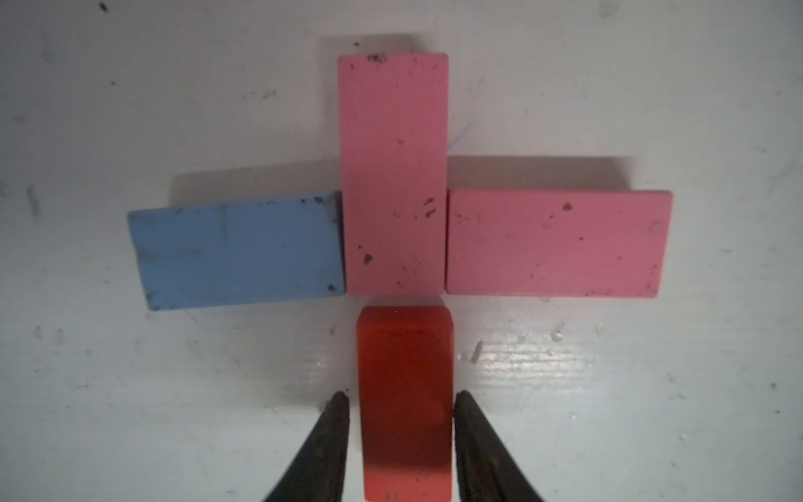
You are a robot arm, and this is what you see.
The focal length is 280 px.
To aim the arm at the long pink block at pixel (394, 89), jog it 0.1 centimeters to the left and 8.9 centimeters up.
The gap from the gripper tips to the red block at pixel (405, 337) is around 2.7 centimeters.
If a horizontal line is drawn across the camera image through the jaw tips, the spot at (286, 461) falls below it.
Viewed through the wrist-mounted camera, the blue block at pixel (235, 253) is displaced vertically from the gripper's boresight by 5.0 centimeters up.
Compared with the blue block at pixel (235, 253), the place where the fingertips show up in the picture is lower.
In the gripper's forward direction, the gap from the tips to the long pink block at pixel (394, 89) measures 1.8 centimeters.
